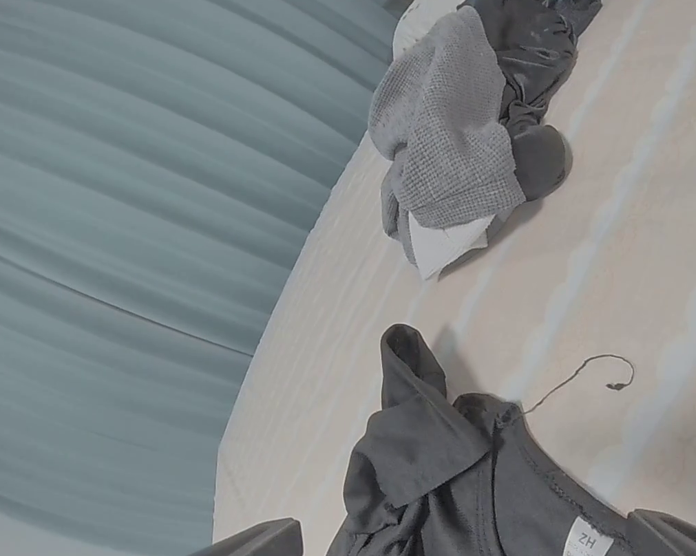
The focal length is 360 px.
Which lies at a shorter distance from the camera: pixel <596, 360> or pixel <224, 464>? Pixel <596, 360>
What's the range from the camera to pixel <404, 125>? No need to be exact. 26cm
Camera-to-pixel <149, 263> range? No need to be exact. 141cm
Which is closest to the camera between pixel <441, 102> and pixel <217, 188>? Pixel <441, 102>
For this image, determine the depth of pixel <509, 60>. No need to be exact. 26cm
